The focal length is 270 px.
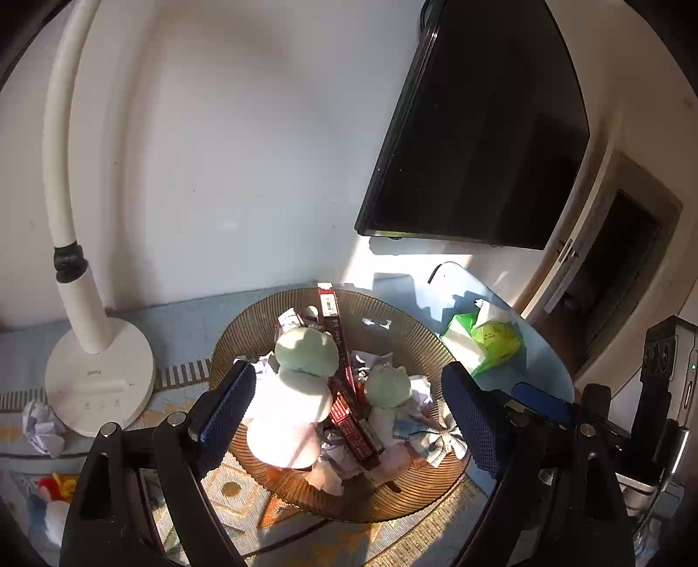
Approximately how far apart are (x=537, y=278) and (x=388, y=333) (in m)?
1.693

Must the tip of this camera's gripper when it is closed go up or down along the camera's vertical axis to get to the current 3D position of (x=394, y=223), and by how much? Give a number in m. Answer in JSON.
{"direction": "up", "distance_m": 0.113}

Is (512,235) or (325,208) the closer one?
(325,208)

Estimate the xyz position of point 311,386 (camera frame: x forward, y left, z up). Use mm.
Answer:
(199, 27, -75)

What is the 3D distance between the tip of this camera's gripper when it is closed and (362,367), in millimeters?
142

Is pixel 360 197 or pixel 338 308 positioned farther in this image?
pixel 360 197

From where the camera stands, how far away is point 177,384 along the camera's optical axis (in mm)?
236

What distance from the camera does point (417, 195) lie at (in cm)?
29.1

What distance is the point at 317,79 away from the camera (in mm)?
236

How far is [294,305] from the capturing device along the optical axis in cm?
30.5

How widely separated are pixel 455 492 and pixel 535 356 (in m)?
0.323

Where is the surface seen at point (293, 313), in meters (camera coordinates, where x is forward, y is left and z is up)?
(0.282, 0.056, -0.024)

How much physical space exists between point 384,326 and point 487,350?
0.586ft

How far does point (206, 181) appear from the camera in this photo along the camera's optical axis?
0.824 feet

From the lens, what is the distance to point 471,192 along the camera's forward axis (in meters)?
0.343

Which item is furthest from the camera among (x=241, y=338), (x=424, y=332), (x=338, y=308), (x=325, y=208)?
(x=325, y=208)

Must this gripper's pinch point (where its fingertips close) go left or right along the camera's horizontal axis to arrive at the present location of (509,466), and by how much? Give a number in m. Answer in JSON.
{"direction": "right", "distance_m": 0.043}

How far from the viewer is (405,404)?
232 millimetres

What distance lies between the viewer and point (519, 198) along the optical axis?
449 millimetres

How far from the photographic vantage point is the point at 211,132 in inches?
8.59

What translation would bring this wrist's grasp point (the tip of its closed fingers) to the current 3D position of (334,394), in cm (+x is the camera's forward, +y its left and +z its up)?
(8.7, 1.0, -5.4)

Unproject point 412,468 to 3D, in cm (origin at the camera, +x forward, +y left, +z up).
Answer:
(21.2, -6.4, -17.1)

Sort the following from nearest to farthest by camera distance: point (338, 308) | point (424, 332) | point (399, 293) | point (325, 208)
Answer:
point (338, 308)
point (424, 332)
point (325, 208)
point (399, 293)

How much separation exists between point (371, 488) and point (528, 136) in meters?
0.559

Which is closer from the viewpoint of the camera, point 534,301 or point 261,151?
point 261,151

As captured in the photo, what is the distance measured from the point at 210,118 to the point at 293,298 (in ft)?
0.735

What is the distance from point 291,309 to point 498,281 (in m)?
1.095
